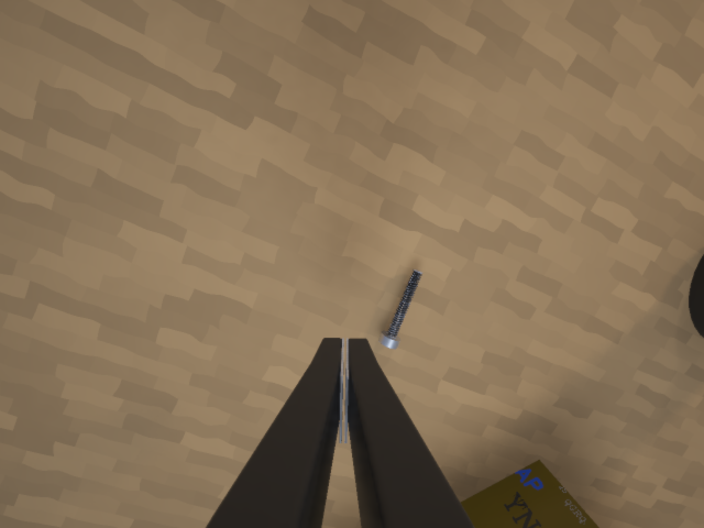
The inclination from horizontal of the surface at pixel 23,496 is 0 degrees.
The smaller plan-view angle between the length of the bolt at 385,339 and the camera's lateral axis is 69 degrees.
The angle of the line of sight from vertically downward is 13 degrees.
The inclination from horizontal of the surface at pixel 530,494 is 90 degrees.
